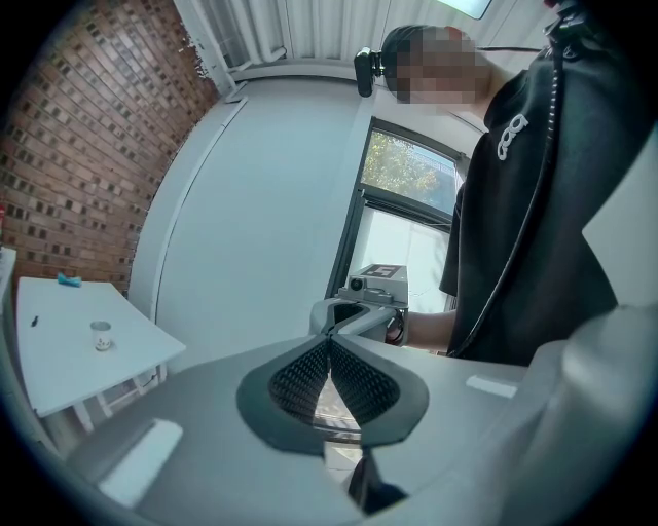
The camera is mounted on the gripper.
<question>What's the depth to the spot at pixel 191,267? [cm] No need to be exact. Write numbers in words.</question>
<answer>sixty-nine centimetres</answer>
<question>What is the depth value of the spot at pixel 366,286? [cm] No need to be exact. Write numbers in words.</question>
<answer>twenty-two centimetres</answer>
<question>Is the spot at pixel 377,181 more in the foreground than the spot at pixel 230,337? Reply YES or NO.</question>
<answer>NO</answer>
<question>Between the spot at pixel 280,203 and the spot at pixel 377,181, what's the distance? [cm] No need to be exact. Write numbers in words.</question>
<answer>seventy-two centimetres</answer>
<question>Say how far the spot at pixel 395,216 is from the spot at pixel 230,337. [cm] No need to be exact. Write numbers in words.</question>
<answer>one hundred twenty-four centimetres</answer>
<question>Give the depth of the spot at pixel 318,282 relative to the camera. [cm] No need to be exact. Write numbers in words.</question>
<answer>sixty-seven centimetres</answer>
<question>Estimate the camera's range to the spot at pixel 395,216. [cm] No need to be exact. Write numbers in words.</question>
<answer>one hundred two centimetres</answer>
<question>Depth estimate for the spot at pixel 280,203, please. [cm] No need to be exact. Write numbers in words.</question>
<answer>seventy-four centimetres</answer>
